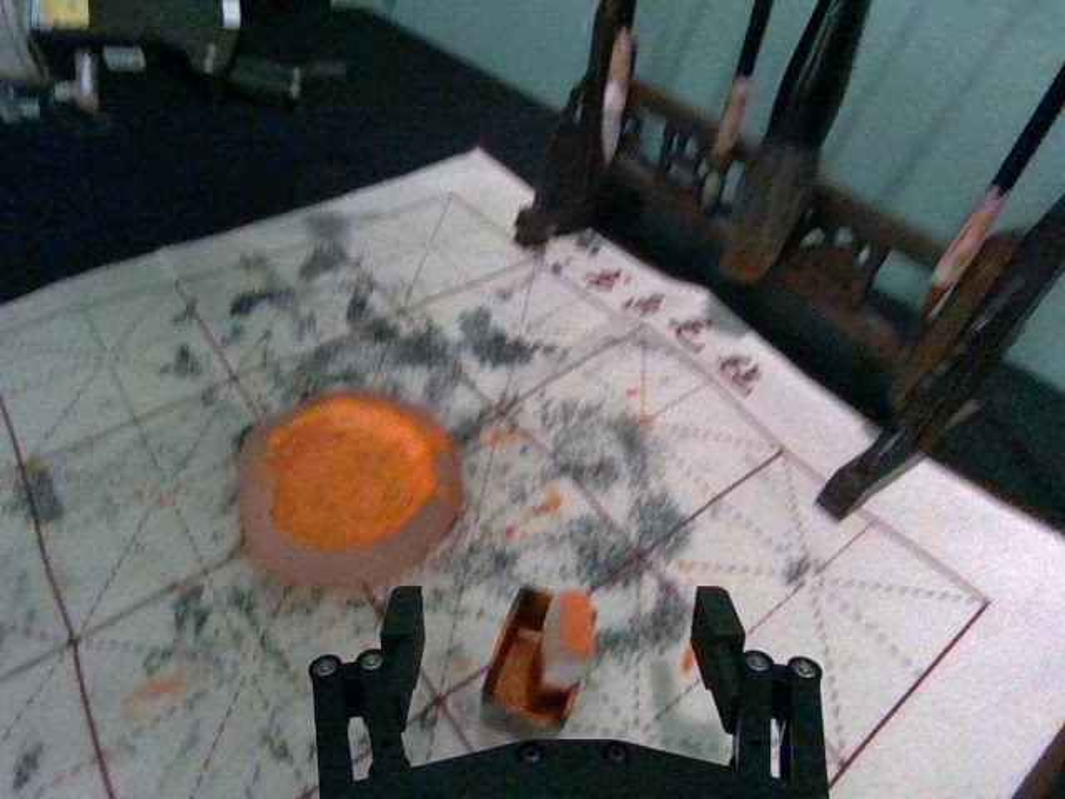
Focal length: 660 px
<question>How wide must the gripper open to fit around the round dish?</question>
<answer>9.3 cm</answer>
<question>At what distance from the camera does the round dish appear?</question>
<answer>25.8 cm</answer>
